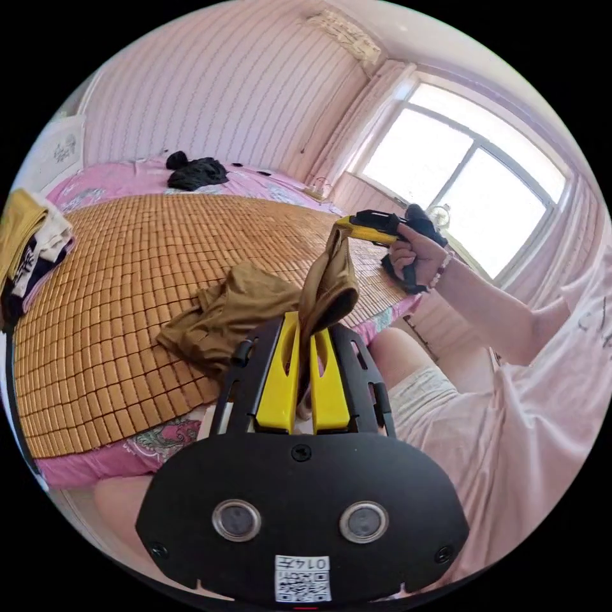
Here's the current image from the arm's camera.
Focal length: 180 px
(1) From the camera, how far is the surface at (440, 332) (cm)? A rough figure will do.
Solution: approximately 151 cm
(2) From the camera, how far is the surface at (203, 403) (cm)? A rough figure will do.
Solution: approximately 20 cm
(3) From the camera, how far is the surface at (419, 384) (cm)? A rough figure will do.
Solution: approximately 29 cm
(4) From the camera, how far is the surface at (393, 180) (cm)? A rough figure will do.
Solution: approximately 151 cm
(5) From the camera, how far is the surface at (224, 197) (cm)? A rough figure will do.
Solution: approximately 65 cm
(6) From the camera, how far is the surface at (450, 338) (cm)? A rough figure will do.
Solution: approximately 144 cm
